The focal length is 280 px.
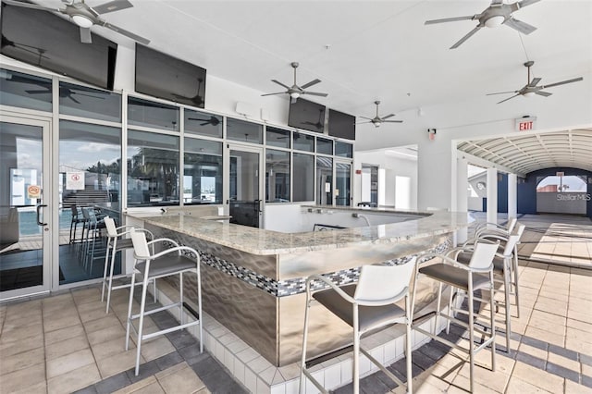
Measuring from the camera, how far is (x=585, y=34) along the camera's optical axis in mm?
3732

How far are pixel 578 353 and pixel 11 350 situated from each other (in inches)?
191

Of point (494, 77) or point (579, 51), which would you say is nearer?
point (579, 51)

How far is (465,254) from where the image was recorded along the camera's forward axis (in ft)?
9.41

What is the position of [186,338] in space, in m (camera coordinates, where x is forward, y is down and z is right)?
(2.49, 1.28, -0.99)

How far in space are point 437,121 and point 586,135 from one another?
4.26 metres

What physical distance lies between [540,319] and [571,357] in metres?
0.76

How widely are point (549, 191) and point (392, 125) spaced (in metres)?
16.1

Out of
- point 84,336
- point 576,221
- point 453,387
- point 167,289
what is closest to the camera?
point 453,387

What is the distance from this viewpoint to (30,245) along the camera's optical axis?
350 centimetres

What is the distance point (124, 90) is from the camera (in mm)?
4117

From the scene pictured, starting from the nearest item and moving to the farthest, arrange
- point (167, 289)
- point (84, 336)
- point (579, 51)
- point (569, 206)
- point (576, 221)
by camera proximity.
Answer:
point (84, 336) → point (167, 289) → point (579, 51) → point (576, 221) → point (569, 206)

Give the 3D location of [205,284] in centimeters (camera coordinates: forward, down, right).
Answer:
(265, 84, -87)

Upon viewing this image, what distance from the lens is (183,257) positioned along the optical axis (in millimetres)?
2518

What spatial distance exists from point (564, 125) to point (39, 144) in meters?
8.21

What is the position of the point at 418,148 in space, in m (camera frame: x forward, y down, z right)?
(7.04, -1.24, 3.13)

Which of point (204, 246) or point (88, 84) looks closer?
point (204, 246)

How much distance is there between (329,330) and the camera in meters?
2.12

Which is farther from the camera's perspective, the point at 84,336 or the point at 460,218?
the point at 460,218

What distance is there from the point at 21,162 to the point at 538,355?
5.85 meters

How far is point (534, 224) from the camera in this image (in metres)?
11.8

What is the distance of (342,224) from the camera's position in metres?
5.08

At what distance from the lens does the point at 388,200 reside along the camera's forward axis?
12.1m
